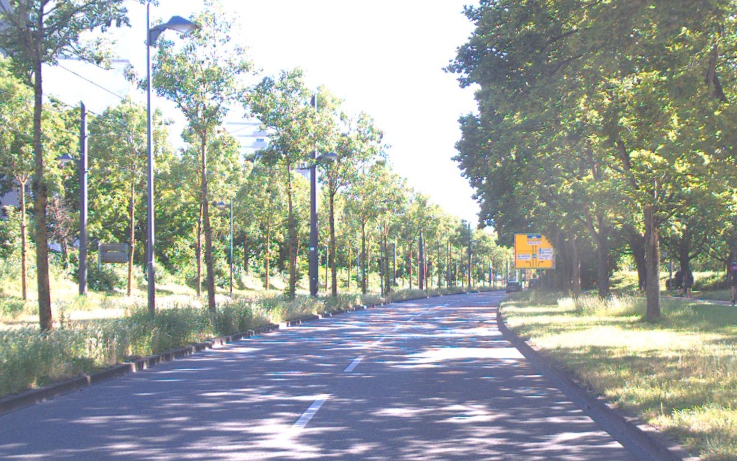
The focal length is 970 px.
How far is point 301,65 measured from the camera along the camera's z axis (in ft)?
117

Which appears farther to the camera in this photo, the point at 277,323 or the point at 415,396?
the point at 277,323

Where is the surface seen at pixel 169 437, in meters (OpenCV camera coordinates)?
(-1.85, 1.85, 9.11)

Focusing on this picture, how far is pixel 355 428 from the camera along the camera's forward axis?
9652 millimetres

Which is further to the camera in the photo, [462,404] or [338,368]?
[338,368]

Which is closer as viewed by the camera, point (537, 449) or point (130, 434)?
point (537, 449)

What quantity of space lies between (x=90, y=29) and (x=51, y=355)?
5.08 metres

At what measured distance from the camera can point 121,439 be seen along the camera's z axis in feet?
30.0

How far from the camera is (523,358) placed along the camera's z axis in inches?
698

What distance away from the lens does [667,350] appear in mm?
16950

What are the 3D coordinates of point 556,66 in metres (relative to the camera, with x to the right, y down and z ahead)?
(3.97, -3.29, 20.37)

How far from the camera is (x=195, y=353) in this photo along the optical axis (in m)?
18.7

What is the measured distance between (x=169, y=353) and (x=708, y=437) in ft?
36.4

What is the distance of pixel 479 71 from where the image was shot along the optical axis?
18603 millimetres

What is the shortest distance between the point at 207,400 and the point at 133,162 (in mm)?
34877

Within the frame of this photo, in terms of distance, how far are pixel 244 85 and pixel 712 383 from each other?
1649 cm

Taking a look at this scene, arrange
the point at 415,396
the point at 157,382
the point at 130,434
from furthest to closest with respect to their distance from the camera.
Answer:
1. the point at 157,382
2. the point at 415,396
3. the point at 130,434

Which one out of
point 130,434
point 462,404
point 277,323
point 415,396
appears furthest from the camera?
point 277,323

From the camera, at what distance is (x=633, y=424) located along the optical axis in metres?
9.27

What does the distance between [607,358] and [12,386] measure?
858 centimetres

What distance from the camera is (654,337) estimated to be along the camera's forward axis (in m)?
20.5

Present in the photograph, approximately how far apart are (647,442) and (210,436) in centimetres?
400

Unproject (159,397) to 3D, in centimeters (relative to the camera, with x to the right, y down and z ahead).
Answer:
(-260, 199, 1219)
